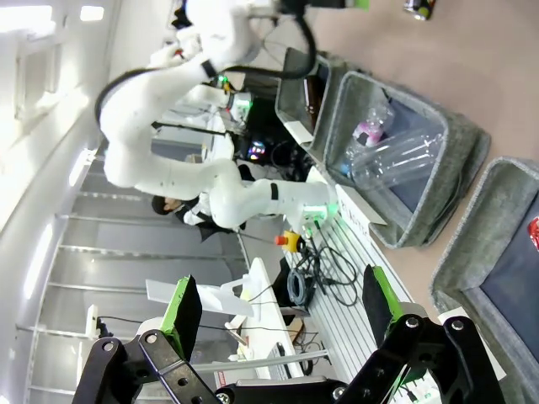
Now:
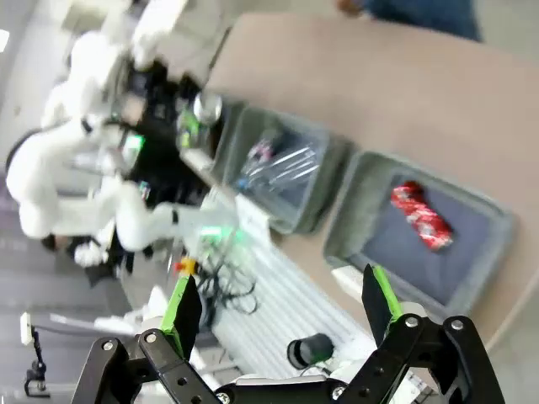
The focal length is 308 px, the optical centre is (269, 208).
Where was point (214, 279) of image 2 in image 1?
[315, 260]
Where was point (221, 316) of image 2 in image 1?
[318, 301]
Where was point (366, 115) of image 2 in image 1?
[502, 95]
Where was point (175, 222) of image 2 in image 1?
[275, 197]
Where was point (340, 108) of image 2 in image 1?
[468, 81]
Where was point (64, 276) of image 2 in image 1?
[177, 227]
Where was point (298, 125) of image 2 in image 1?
[414, 100]
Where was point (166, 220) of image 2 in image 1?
[264, 196]
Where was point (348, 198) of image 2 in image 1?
[472, 220]
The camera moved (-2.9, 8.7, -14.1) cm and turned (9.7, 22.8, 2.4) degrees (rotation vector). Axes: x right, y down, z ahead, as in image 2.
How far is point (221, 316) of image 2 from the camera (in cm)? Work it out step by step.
Match in image 1: (318, 301)
Lens distortion: too large to triangulate
Depth by eye ≈ 108.1 cm
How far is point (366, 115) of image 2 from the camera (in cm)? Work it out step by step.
Match in image 1: (502, 95)
Lens distortion: too large to triangulate
Depth by eye ≈ 61.1 cm
